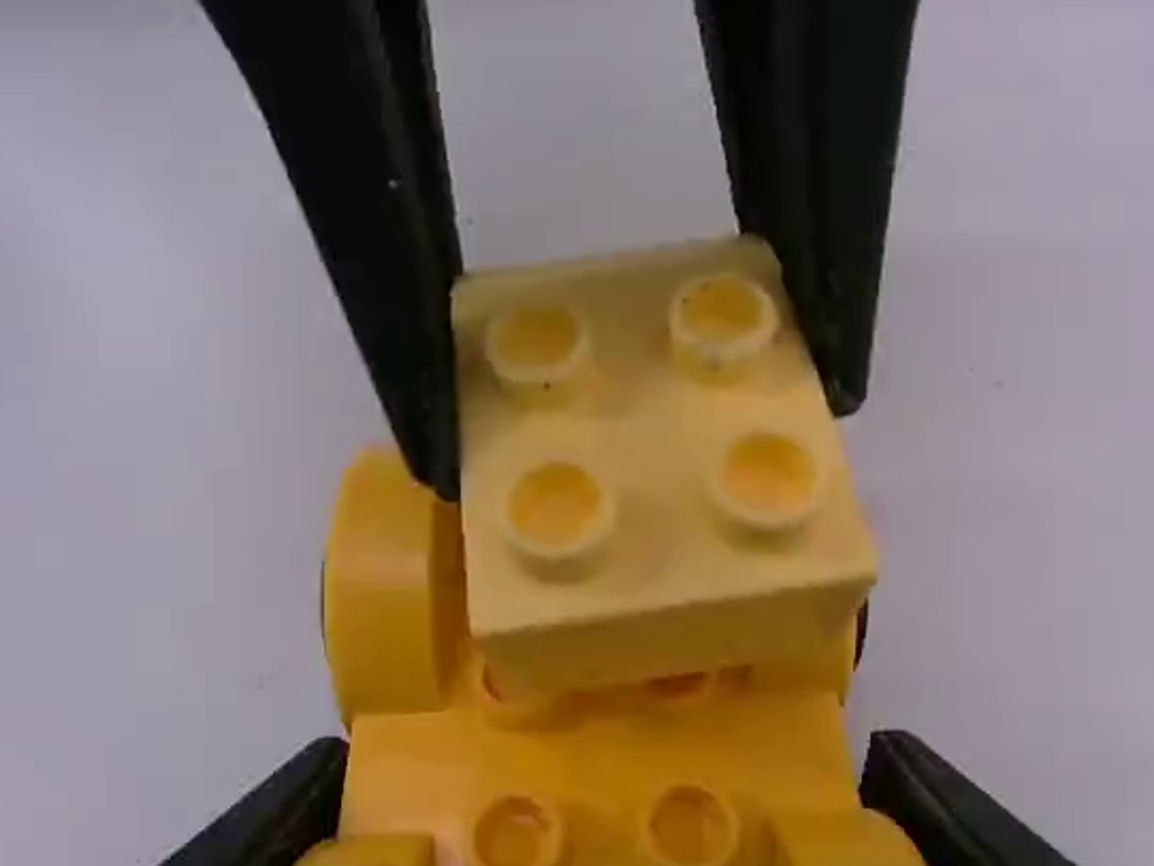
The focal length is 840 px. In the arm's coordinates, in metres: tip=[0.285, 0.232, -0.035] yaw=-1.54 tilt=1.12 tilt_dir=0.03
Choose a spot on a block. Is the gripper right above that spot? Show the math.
Block: pixel (658, 457)
Spot straight below the gripper: (623, 783)
Error right in the picture ≈ 0.003 m
Error up in the picture ≈ 0.013 m
Picture right, in the arm's axes = (cos(yaw), sin(yaw)) = (cos(-1.54), sin(-1.54)) = (0.031, -1.000)
Picture up, in the arm's axes = (-sin(yaw), cos(yaw)) = (1.000, 0.031)
Move = error right · picture right + error up · picture up = 0.003 · (0.031, -1.000) + 0.013 · (1.000, 0.031) = (0.013, -0.003) m
Target = tip + move = (0.285, 0.232) + (0.013, -0.003) = (0.298, 0.229) m
Length of the move = √(0.013² + (-0.003)²) = 0.013 m
Lined up (within 0.02 m)? 0.013 < 0.02, so yes
